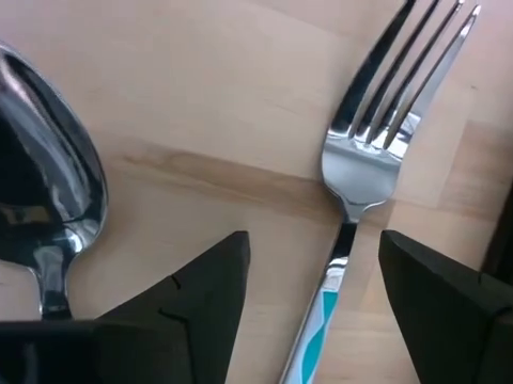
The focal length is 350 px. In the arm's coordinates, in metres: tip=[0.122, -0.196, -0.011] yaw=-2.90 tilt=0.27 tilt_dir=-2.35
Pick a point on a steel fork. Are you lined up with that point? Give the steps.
Steel fork: pixel (367, 175)
Going straight down, the gripper lands at: (322, 251)
Gap right in the image ≈ 0.011 m
Gap up in the image ≈ 0.024 m
Image right, in the arm's axes = (cos(yaw), sin(yaw)) = (cos(-2.90), sin(-2.90)) = (-0.971, -0.239)
Image up, in the arm's axes = (-sin(yaw), cos(yaw)) = (0.239, -0.971)
Move = gap right · image right + gap up · image up = 0.011 · (-0.971, -0.239) + 0.024 · (0.239, -0.971) = (-0.005, -0.026) m
Goal = tip + move = (0.122, -0.196) + (-0.005, -0.026) = (0.117, -0.222) m
Distance to move = √((-0.005)² + (-0.026)²) = 0.026 m
Lined up (within 0.02 m)? 0.026 ≥ 0.02, so no
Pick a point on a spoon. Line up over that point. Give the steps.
Spoon: pixel (21, 213)
Going straight down, the gripper lands at: (322, 251)
Gap right in the image ≈ -0.077 m
Gap up in the image ≈ 0.019 m
Image right, in the arm's axes = (cos(yaw), sin(yaw)) = (cos(-2.90), sin(-2.90)) = (-0.971, -0.239)
Image up, in the arm's axes = (-sin(yaw), cos(yaw)) = (0.239, -0.971)
Move = gap right · image right + gap up · image up = -0.077 · (-0.971, -0.239) + 0.019 · (0.239, -0.971) = (0.079, 0.000) m
Goal = tip + move = (0.122, -0.196) + (0.079, 0.000) = (0.201, -0.196) m
Distance to move = √(0.079² + 0.000²) = 0.079 m
Already lined up (within 0.02 m)? 0.079 ≥ 0.02, so no
